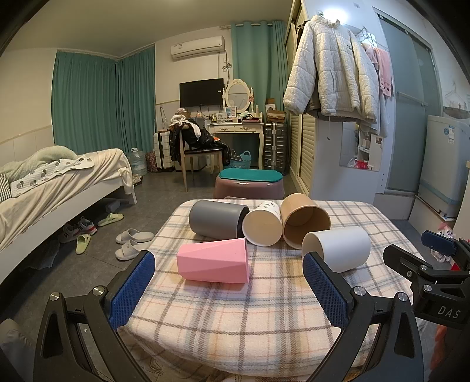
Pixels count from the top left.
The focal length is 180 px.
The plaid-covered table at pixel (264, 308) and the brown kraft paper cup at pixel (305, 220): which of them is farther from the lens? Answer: the brown kraft paper cup
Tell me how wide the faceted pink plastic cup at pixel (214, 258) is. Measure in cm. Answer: roughly 5.6 cm
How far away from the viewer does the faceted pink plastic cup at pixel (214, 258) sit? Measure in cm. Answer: roughly 22.2 cm
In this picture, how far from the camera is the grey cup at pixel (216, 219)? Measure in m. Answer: roughly 0.313 m
